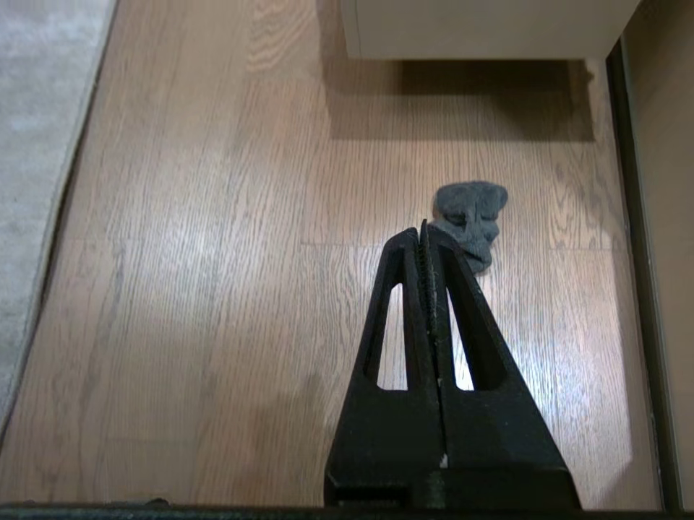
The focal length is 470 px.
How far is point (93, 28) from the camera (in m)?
0.85
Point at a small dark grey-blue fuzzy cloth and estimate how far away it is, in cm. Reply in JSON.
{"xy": [469, 203], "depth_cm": 66.7}
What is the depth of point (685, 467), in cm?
53.8
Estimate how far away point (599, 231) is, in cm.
71.8
